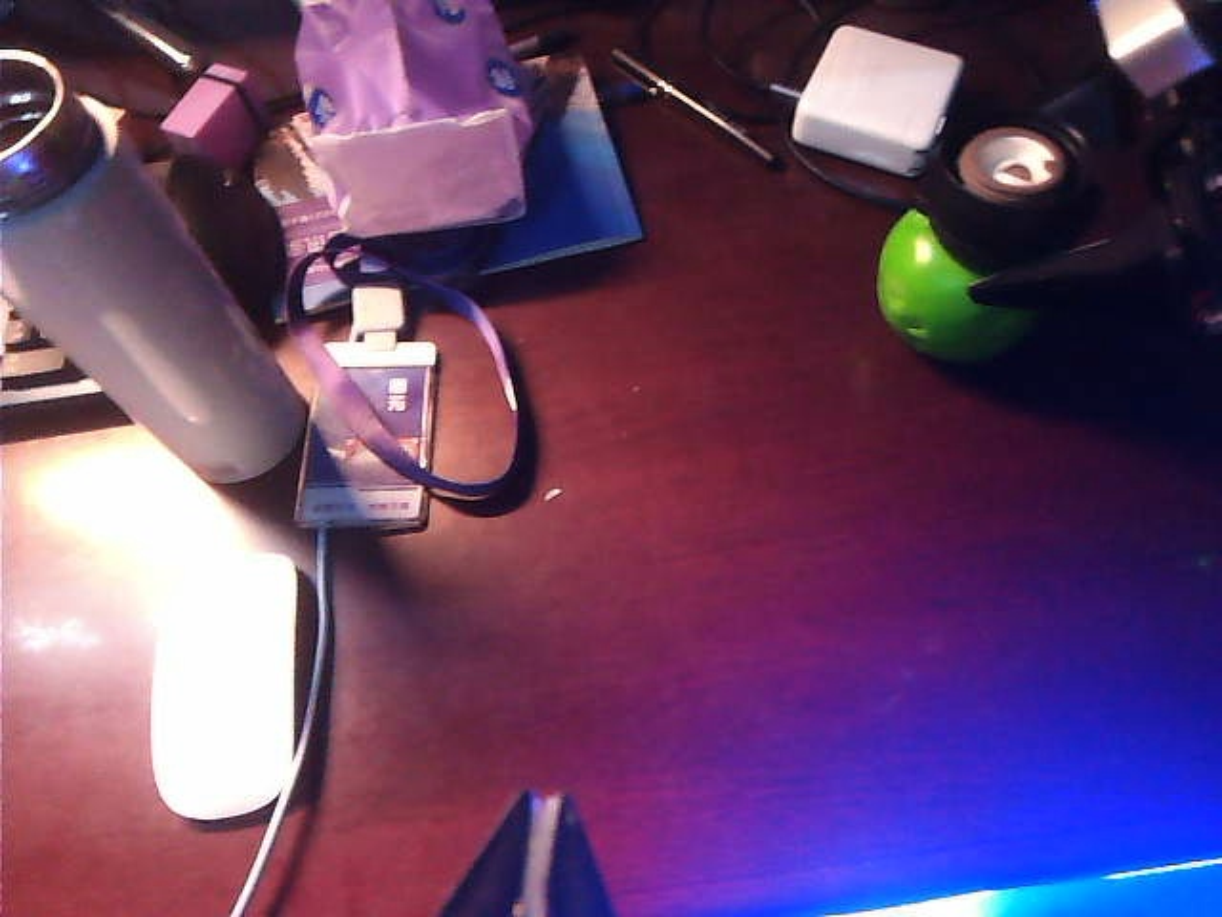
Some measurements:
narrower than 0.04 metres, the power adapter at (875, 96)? no
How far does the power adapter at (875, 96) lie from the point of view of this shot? 0.49 metres
